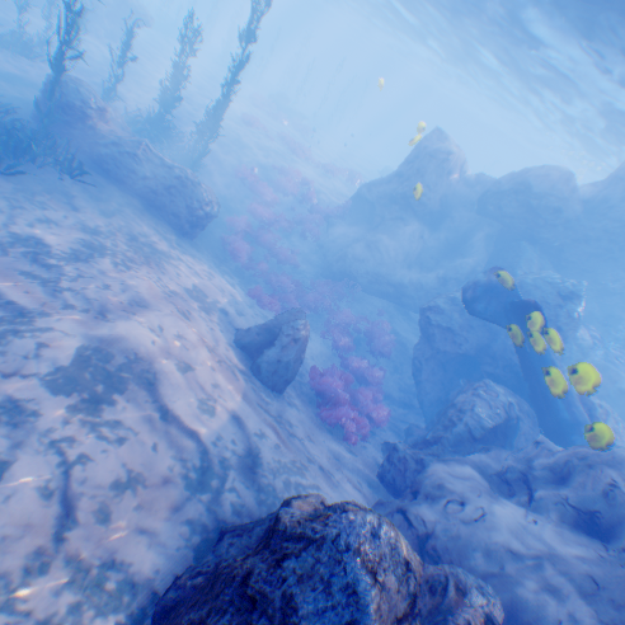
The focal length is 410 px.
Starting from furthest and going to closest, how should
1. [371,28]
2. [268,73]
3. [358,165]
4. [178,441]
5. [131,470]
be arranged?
1. [268,73]
2. [371,28]
3. [358,165]
4. [178,441]
5. [131,470]

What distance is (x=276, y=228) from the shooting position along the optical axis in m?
20.9

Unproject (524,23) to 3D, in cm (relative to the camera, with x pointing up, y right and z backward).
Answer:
(1369, 1002, -1775)

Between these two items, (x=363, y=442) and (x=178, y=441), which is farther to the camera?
(x=363, y=442)

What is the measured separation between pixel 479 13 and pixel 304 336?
68.8 feet

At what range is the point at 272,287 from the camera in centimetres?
1805

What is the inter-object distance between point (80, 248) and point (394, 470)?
9.12m

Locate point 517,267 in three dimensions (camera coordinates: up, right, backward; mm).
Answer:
(2216, 9939, -18835)

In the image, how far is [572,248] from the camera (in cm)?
1906

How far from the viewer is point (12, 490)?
5.00 meters

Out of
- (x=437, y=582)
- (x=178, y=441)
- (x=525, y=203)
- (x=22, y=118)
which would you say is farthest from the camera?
(x=525, y=203)

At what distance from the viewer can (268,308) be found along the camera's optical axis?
15.9m

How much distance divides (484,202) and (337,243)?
7770 mm

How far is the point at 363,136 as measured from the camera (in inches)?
2782

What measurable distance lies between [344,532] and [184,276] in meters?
9.97

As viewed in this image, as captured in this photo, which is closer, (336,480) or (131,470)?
(131,470)

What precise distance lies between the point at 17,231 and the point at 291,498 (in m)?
9.00

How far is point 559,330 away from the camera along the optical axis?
596 inches

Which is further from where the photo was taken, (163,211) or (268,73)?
(268,73)

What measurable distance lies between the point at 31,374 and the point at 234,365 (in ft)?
13.5

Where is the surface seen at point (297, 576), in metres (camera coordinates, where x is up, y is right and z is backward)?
(-1.98, -0.10, -3.21)

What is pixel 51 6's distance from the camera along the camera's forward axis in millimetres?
18060

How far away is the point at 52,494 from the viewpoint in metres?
5.14
